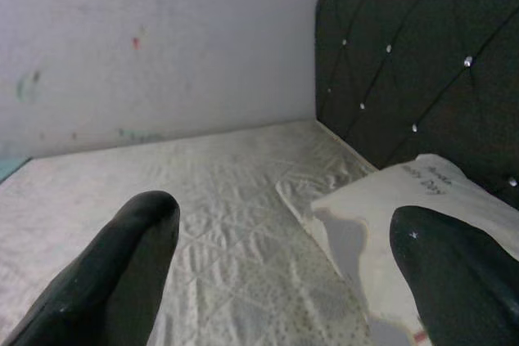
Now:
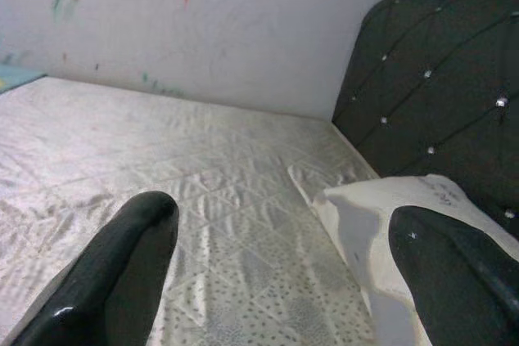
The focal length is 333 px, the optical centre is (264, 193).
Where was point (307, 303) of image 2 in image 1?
[307, 343]
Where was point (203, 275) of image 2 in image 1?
[192, 341]
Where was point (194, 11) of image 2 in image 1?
[147, 55]
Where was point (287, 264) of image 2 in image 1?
[282, 301]
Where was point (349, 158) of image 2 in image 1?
[338, 154]
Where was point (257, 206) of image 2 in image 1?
[245, 241]
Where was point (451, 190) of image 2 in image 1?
[441, 171]
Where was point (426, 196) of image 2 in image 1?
[412, 189]
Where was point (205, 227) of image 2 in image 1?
[193, 282]
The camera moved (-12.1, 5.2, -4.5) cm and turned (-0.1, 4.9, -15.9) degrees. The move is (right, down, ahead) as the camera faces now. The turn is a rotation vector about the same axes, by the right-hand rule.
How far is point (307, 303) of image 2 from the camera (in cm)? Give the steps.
Match in image 1: (307, 343)
Lens distortion: small
Corrected for the turn = (307, 343) rotated by (0.1, -4.9, 15.9) degrees = (236, 344)
Shift in x = 236 - 307 = -71 px
Pixels from centre = 236 - 264 = -28 px
Depth = (focal length × move right - pixels from centre × move ahead) / shift = (333 × (-12.1) - (-28) × (-4.5)) / (-71) = (-4029.3 - 126) / (-71) = -4155.3 / (-71) = 58.5 cm
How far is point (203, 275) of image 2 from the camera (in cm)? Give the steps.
Match in image 1: (192, 341)
Lens distortion: small
Corrected for the turn = (192, 341) rotated by (0.1, -4.9, 15.9) degrees = (123, 314)
Shift in x = 123 - 203 = -80 px
Pixels from centre = 123 - 264 = -141 px
Depth = (focal length × move right - pixels from centre × move ahead) / shift = (333 × (-12.1) - (-141) × (-4.5)) / (-80) = (-4029.3 - 634.5) / (-80) = -4663.8 / (-80) = 58.3 cm
